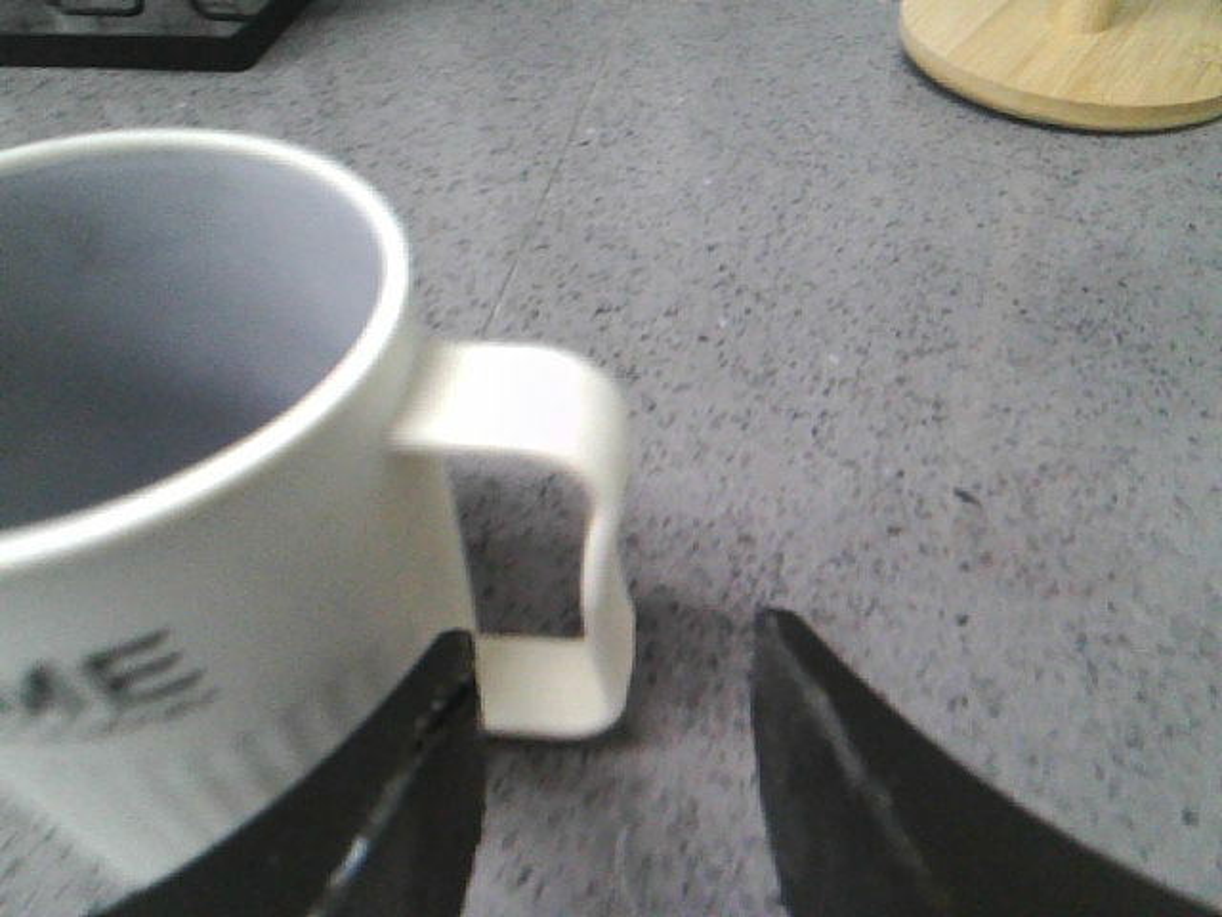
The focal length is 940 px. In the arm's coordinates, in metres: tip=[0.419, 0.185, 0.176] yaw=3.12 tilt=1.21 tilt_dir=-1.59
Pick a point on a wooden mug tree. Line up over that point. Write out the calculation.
Wooden mug tree: at (1096, 65)
Spot straight below the gripper: (639, 877)
Gap right in the image ≈ 0.165 m
Gap up in the image ≈ 0.263 m
Image right, in the arm's axes = (cos(yaw), sin(yaw)) = (cos(3.12), sin(3.12)) = (-1.000, 0.022)
Image up, in the arm's axes = (-sin(yaw), cos(yaw)) = (-0.022, -1.000)
Move = gap right × image right + gap up × image up = 0.165 × (-1.000, 0.022) + 0.263 × (-0.022, -1.000) = (-0.171, -0.259) m
Goal = tip + move = (0.419, 0.185) + (-0.171, -0.259) = (0.248, -0.074) m
Distance to move = √((-0.171)² + (-0.259)²) = 0.310 m
Lined up before moving (within 0.02 m)? 0.310 ≥ 0.02, so no
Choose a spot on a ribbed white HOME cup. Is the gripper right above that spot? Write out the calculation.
Ribbed white HOME cup: at (243, 354)
Spot straight below the gripper: (639, 877)
Gap right in the image ≈ -0.057 m
Gap up in the image ≈ 0.049 m
Image right, in the arm's axes = (cos(yaw), sin(yaw)) = (cos(3.12), sin(3.12)) = (-1.000, 0.022)
Image up, in the arm's axes = (-sin(yaw), cos(yaw)) = (-0.022, -1.000)
Move = gap right × image right + gap up × image up = -0.057 × (-1.000, 0.022) + 0.049 × (-0.022, -1.000) = (0.056, -0.050) m
Goal = tip + move = (0.419, 0.185) + (0.056, -0.050) = (0.475, 0.135) m
Distance to move = √(0.056² + (-0.050)²) = 0.075 m
Lined up (within 0.02 m)? 0.075 ≥ 0.02, so no
